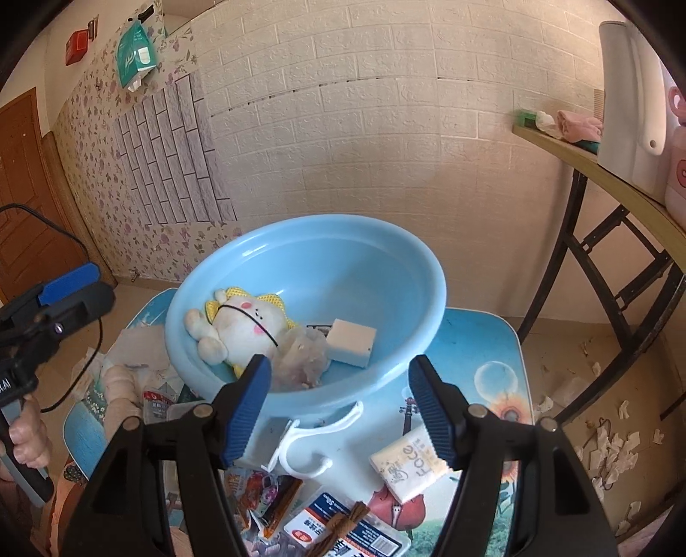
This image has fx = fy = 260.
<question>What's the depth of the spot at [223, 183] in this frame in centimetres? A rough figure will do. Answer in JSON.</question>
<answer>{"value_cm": 80}</answer>
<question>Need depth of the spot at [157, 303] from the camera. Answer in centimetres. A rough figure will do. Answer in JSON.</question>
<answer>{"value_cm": 39}</answer>
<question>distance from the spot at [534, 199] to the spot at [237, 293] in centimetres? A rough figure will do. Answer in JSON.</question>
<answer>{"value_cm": 75}</answer>
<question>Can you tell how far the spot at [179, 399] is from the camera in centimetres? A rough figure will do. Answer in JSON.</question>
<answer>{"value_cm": 23}</answer>
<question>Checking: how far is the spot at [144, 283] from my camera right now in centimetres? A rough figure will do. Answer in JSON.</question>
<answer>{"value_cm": 140}</answer>
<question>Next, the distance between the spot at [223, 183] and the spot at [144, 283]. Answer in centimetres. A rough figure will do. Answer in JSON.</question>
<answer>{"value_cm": 113}</answer>
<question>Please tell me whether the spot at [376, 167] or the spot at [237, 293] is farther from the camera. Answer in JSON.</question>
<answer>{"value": "spot at [376, 167]"}</answer>
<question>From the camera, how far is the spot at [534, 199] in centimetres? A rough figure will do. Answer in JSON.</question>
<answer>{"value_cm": 55}</answer>
